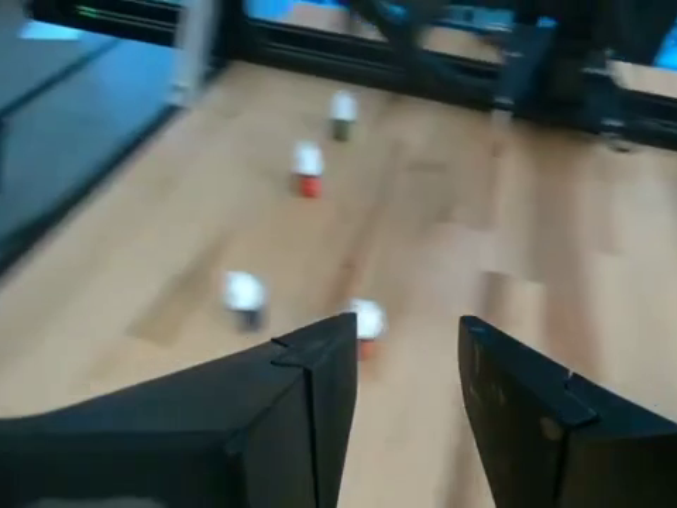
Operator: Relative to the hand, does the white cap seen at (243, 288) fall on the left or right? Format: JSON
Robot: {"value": "left"}
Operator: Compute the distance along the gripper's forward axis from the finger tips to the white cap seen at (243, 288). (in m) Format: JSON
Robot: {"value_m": 0.152}
